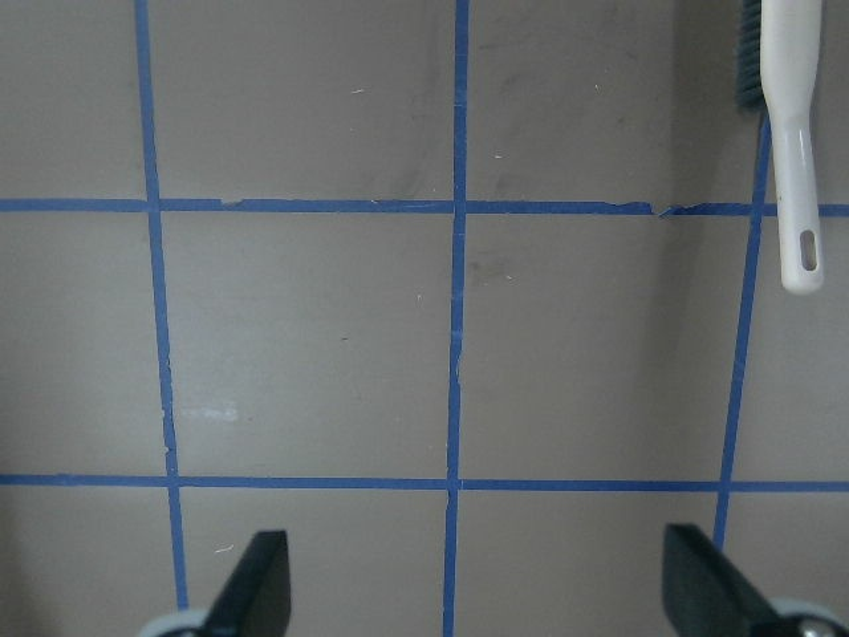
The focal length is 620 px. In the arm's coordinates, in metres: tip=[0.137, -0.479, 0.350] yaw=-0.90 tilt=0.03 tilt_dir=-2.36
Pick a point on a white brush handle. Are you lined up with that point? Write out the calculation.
White brush handle: at (791, 23)
Where the gripper would land: (443, 333)
Gap right in the image: about 0.237 m
Gap up in the image: about 0.217 m
Image right, in the arm's axes = (cos(yaw), sin(yaw)) = (cos(-0.90), sin(-0.90)) = (0.622, -0.783)
Image up, in the arm's axes = (-sin(yaw), cos(yaw)) = (0.783, 0.622)
Move = gap right * image right + gap up * image up = 0.237 * (0.622, -0.783) + 0.217 * (0.783, 0.622) = (0.317, -0.051) m
Target = tip + move = (0.137, -0.479) + (0.317, -0.051) = (0.454, -0.530) m
Length of the move = sqrt(0.317^2 + (-0.051)^2) = 0.321 m
Lined up (within 0.02 m)? 0.321 >= 0.02, so no
